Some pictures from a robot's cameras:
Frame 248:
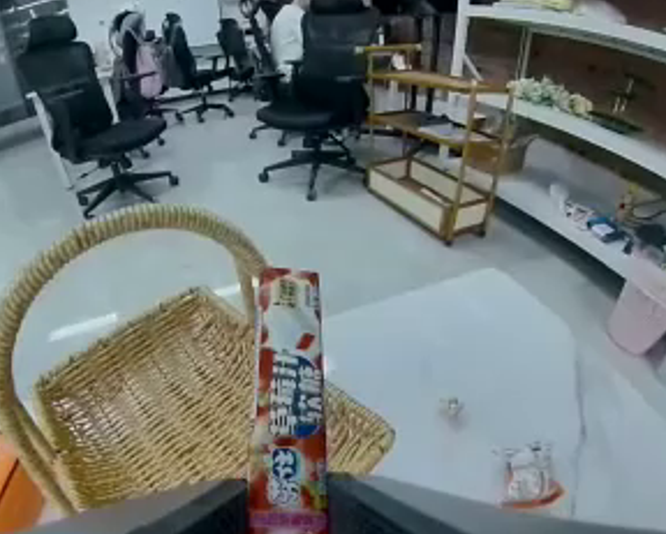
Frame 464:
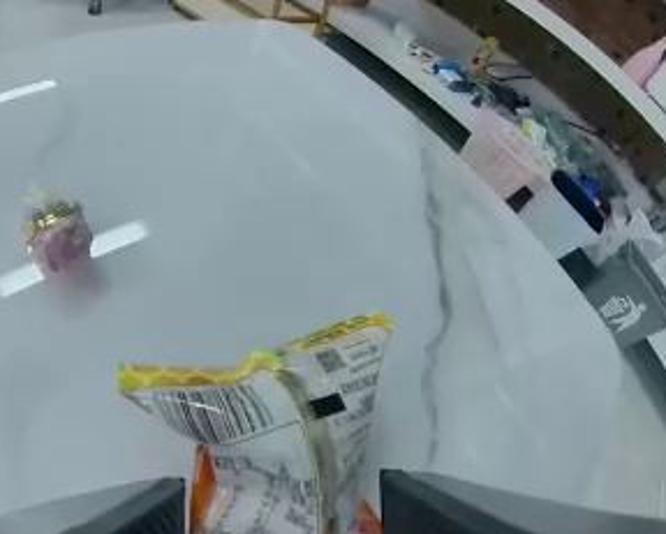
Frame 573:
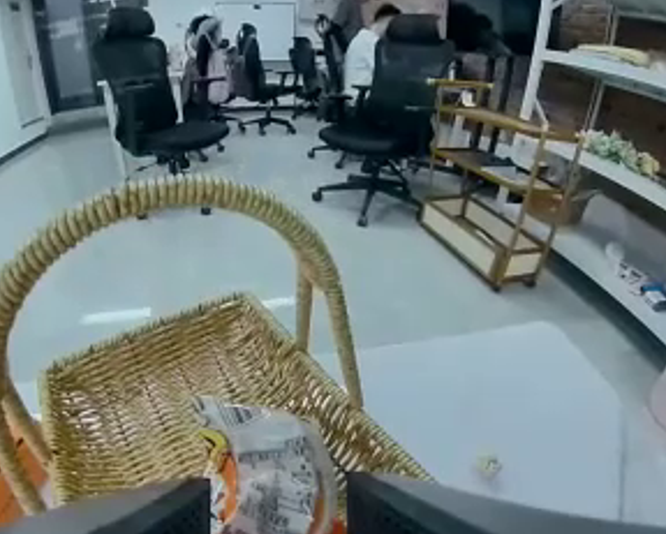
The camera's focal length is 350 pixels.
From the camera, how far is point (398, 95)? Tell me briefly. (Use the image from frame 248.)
About 2.92 m from the camera.
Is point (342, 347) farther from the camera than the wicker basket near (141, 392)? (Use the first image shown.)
yes
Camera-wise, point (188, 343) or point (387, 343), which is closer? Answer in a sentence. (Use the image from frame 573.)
Point (188, 343) is the nearer one.
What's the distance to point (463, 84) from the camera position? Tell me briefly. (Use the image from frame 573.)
Maybe 1.64 m.
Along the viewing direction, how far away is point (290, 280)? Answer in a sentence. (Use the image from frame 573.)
The camera is 1.43 m from point (290, 280).
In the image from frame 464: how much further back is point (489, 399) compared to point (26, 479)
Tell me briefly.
by 0.10 m
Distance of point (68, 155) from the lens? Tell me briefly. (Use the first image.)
1.53 m, roughly.
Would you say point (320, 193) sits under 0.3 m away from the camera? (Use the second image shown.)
yes
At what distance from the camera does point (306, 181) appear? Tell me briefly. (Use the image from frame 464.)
Approximately 0.22 m.
